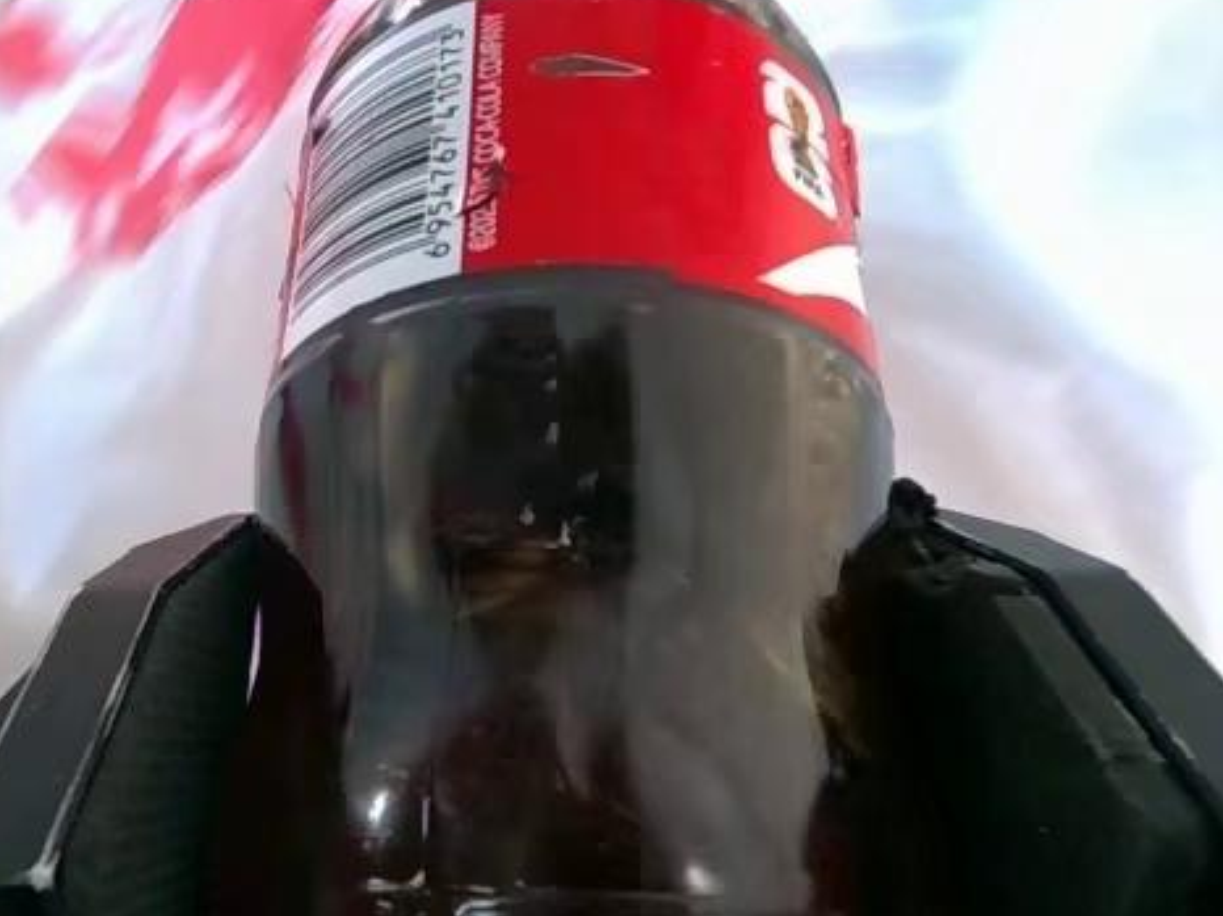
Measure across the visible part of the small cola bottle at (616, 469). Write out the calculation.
Actual span ~ 5.6 cm
Edge pixels: (261, 469), (891, 469)
Span in pixels = 891 - 261 = 630 px
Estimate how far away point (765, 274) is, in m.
0.09
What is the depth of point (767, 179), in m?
0.09
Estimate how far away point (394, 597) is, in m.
0.08
